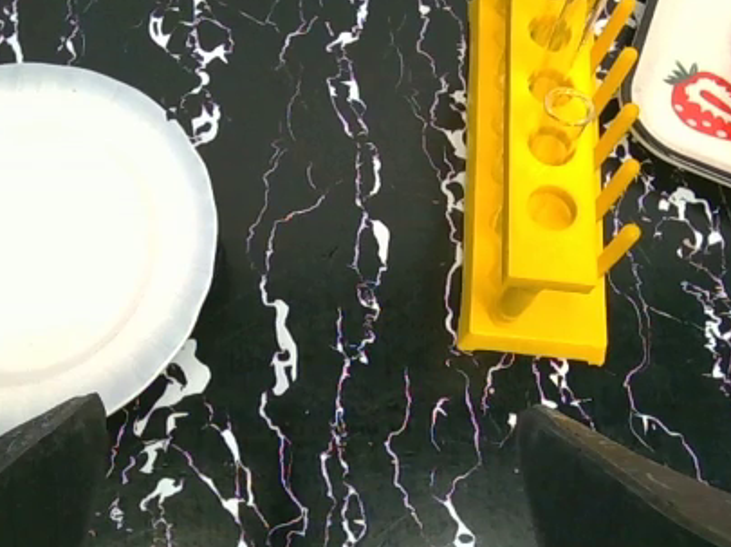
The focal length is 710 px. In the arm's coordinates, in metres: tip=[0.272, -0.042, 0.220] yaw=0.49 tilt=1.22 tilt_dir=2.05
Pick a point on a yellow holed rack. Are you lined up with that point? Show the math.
Yellow holed rack: at (535, 266)
Where the gripper would land if lowered straight down: (302, 514)
Offset right in the image ≈ 0.094 m
Offset up in the image ≈ 0.094 m
Image right, in the arm's axes = (cos(yaw), sin(yaw)) = (cos(0.49), sin(0.49)) = (0.882, 0.471)
Image up, in the arm's axes = (-sin(yaw), cos(yaw)) = (-0.471, 0.882)
Move = offset right × image right + offset up × image up = 0.094 × (0.882, 0.471) + 0.094 × (-0.471, 0.882) = (0.039, 0.127) m
New position = tip + move = (0.272, -0.042) + (0.039, 0.127) = (0.311, 0.085) m
Distance to move = √(0.039² + 0.127²) = 0.133 m
Lined up (within 0.02 m)? 0.133 ≥ 0.02, so no
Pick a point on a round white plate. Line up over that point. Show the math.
Round white plate: at (2, 248)
Where the gripper would land if lowered straight down: (302, 514)
Offset right in the image ≈ -0.164 m
Offset up in the image ≈ 0.133 m
Image right, in the arm's axes = (cos(yaw), sin(yaw)) = (cos(0.49), sin(0.49)) = (0.882, 0.471)
Image up, in the arm's axes = (-sin(yaw), cos(yaw)) = (-0.471, 0.882)
Move = offset right × image right + offset up × image up = -0.164 × (0.882, 0.471) + 0.133 × (-0.471, 0.882) = (-0.207, 0.040) m
New position = tip + move = (0.272, -0.042) + (-0.207, 0.040) = (0.065, -0.002) m
Distance to move = √((-0.207)² + 0.040²) = 0.211 m
Lined up before moving (within 0.02 m)? 0.211 ≥ 0.02, so no
